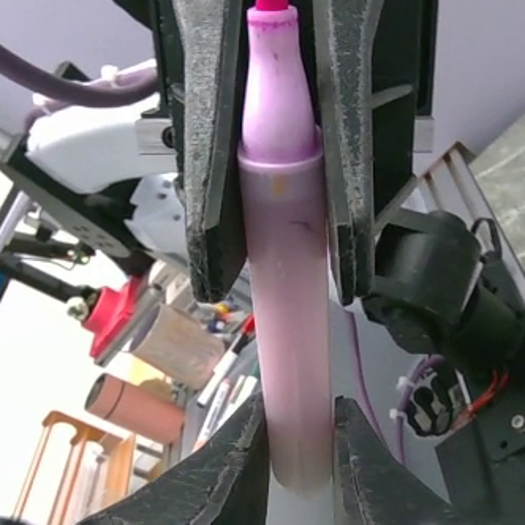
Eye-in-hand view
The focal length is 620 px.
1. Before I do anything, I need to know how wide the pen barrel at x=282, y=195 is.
1.2 cm
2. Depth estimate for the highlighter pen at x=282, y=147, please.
9.3 cm
